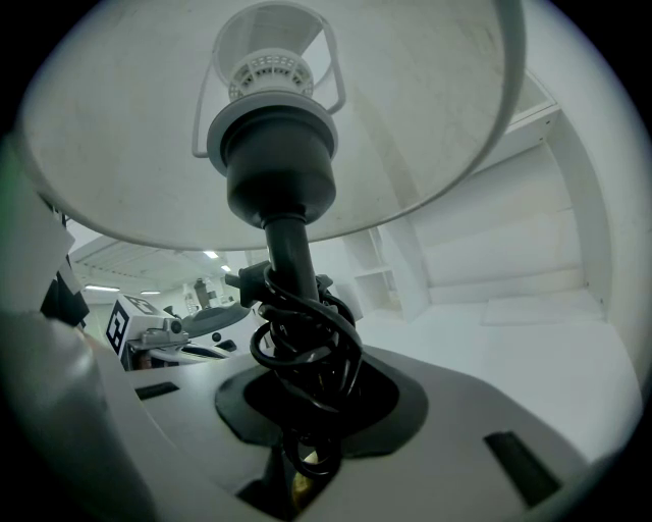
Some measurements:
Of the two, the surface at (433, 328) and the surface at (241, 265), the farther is the surface at (241, 265).
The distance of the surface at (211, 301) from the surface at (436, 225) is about one hundred forty-seven centimetres.
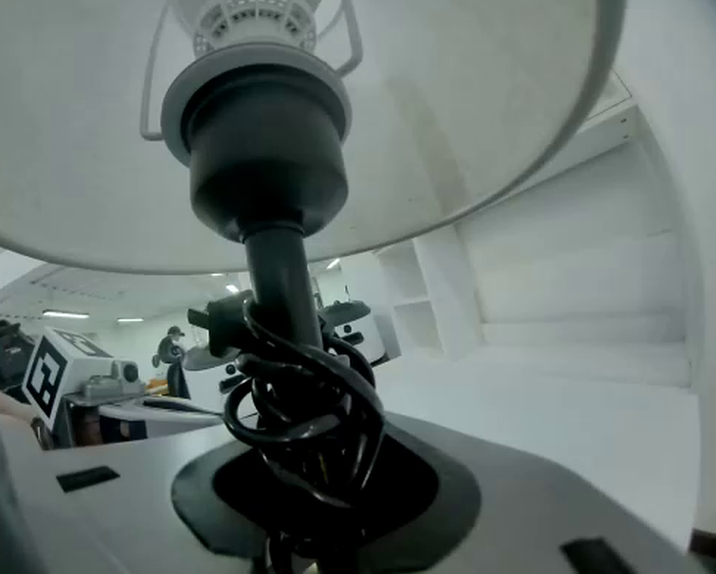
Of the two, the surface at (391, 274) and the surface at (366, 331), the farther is the surface at (366, 331).
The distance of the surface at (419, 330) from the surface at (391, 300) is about twenty-one centimetres.
